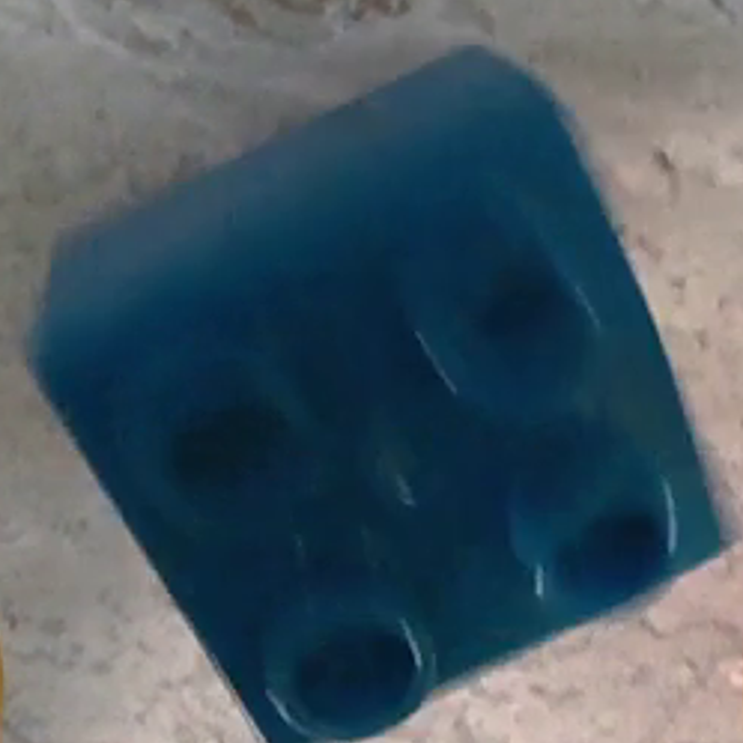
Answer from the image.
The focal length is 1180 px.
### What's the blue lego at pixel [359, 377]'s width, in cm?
3.9 cm.

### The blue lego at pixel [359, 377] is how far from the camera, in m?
0.079 m.

